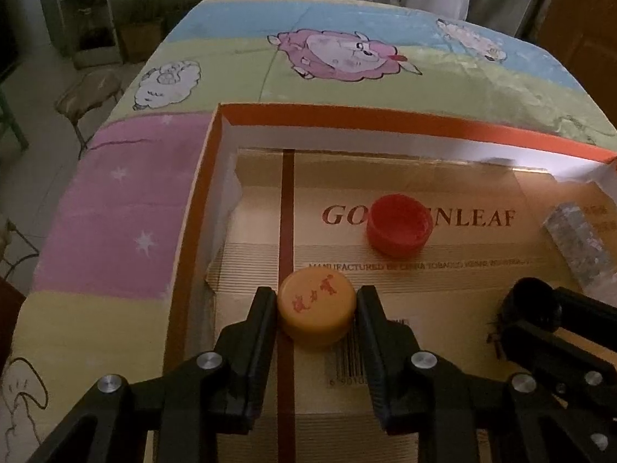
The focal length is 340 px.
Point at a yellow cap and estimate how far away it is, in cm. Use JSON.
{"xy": [316, 306], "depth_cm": 11.3}
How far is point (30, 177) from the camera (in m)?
0.941
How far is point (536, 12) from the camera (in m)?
0.789
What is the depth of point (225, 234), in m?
0.147
